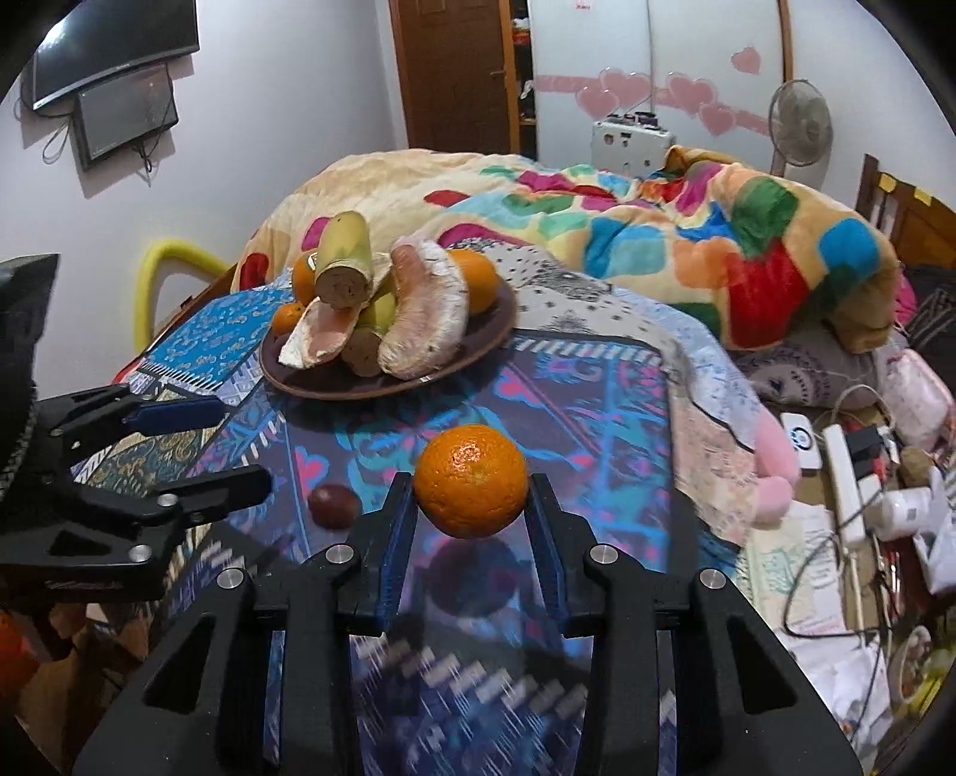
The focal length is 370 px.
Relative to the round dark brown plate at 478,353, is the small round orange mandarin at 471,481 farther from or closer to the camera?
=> Closer
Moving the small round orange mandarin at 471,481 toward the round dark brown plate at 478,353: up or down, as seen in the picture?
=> Up
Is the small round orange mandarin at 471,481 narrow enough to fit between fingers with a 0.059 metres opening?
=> Yes
